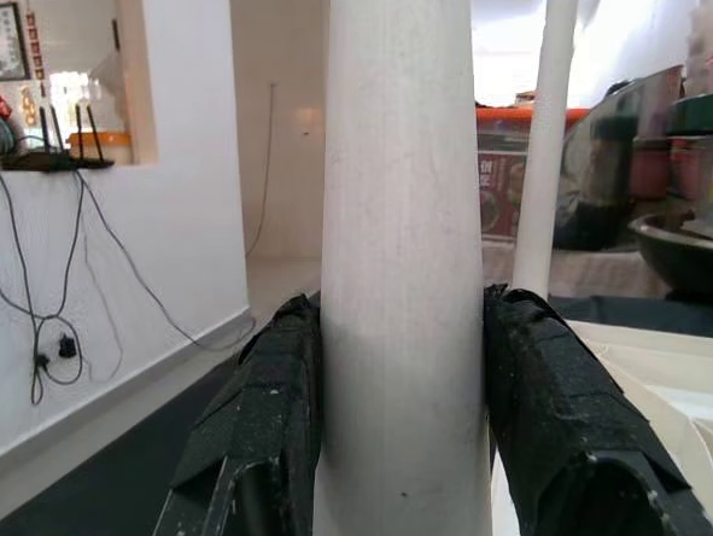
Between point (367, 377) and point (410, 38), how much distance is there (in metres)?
0.062

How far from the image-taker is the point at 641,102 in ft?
3.169

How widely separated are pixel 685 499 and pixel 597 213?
1.064 meters

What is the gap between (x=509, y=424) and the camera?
0.256 ft

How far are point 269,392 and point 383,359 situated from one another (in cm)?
2.3

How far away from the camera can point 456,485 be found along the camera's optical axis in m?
0.086

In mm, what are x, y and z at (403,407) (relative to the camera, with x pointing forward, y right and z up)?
(84, 8, -24)

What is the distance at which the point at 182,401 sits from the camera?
0.419 metres

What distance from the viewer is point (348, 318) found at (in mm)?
89

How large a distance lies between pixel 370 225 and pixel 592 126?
3.432 feet

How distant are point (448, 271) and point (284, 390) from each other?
0.036 m

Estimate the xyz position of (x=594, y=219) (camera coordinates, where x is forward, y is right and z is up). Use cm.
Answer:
(100.7, 49.7, 10.2)

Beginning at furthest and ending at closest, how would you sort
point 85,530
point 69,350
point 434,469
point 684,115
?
point 69,350 > point 684,115 > point 85,530 > point 434,469

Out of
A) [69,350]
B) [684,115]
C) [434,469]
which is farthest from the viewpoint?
[69,350]

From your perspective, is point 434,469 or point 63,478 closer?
point 434,469

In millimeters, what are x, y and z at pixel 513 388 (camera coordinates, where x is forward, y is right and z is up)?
(78, 25, -19)

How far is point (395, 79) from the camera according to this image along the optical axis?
0.088 metres

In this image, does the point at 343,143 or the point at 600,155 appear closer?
the point at 343,143

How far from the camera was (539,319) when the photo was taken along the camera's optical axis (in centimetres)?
8.3

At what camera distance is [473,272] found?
0.294 feet

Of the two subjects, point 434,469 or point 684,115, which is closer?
point 434,469

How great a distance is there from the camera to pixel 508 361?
0.262 ft

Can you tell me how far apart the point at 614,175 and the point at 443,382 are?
106.0 centimetres
